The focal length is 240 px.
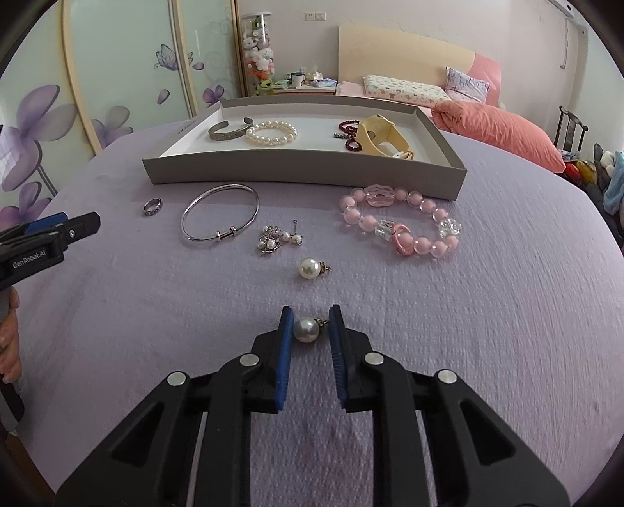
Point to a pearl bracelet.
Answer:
(272,133)

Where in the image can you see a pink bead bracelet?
(402, 224)

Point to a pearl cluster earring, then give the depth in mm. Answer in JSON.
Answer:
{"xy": [278, 240], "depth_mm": 166}

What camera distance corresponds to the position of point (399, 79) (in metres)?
1.462

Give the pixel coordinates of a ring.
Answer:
[151,206]

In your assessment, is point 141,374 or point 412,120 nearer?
point 141,374

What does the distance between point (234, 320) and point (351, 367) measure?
0.081m

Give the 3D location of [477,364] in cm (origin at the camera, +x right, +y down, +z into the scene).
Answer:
(9.6, 6.5, 10.4)

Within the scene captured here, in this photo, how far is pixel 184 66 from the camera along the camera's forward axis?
988 mm

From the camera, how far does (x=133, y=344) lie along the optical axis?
0.375 ft

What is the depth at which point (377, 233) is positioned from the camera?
16.1cm

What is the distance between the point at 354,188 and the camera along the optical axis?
0.187m

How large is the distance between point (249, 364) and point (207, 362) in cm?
5.9

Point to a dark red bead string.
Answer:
[350, 135]

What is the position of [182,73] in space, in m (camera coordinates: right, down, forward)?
(-0.808, -1.126, 1.023)

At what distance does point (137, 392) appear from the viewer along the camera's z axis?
0.095 metres

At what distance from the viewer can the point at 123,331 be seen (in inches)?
4.69

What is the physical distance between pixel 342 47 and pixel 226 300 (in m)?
2.134

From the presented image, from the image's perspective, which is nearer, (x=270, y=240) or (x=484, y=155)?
(x=270, y=240)

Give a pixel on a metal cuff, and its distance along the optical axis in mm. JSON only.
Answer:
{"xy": [229, 131], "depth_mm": 305}

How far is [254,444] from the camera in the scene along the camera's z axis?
0.085 m

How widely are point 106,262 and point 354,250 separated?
0.697ft

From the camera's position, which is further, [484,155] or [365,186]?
[484,155]
